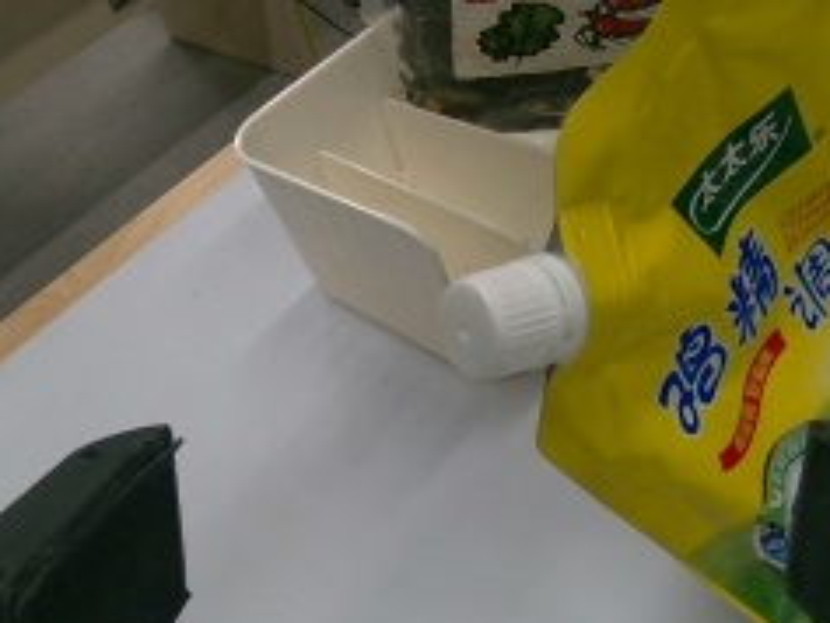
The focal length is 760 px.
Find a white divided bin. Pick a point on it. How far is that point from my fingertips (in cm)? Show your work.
Where the fingertips would meet: at (473, 463), depth ~ 11.2 cm
White divided bin: at (411, 194), depth ~ 32.3 cm
Forward = object depth - fingertip depth = 32.3 - 11.2 = 21.1 cm
Right of the fingertips ~ -0.6 cm
Down from the fingertips ~ -10.2 cm
Total distance = sqrt(forward**2 + right**2 + down**2) = sqrt(21.1**2 + (-0.6)**2 + (-10.2)**2) = 23.4 cm
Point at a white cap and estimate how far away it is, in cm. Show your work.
Position in the image: (513, 309)
Edge pixels: (446, 340), (583, 297)
Size in pixels = sqrt((583 - 446)**2 + (340 - 297)**2) = 144 px
True size ~ 2.6 cm
Depth = focal length * true size / size in pixels = 760 * 2.6 / 144 = 13.7 cm
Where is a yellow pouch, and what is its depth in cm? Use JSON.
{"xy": [814, 243], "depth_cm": 18.3}
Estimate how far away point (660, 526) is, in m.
0.180
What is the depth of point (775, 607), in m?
0.200
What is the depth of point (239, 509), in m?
0.323
